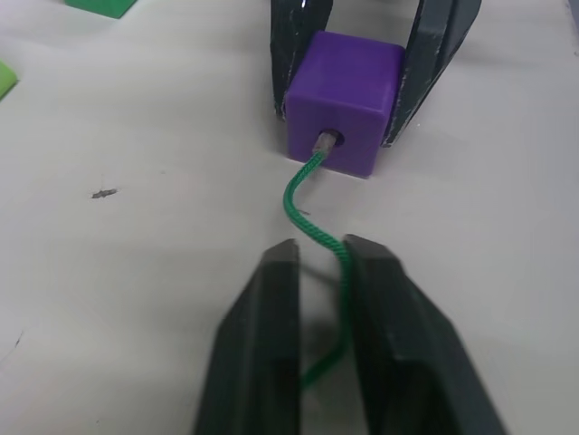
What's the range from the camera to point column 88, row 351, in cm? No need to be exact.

9 cm.

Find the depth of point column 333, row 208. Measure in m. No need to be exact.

That's 0.11 m.

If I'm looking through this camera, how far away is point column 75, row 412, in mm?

Around 85 mm.

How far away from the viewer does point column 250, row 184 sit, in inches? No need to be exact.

5 in or so.

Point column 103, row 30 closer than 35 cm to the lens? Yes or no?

Yes

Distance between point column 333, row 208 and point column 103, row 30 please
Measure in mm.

Close to 134 mm.

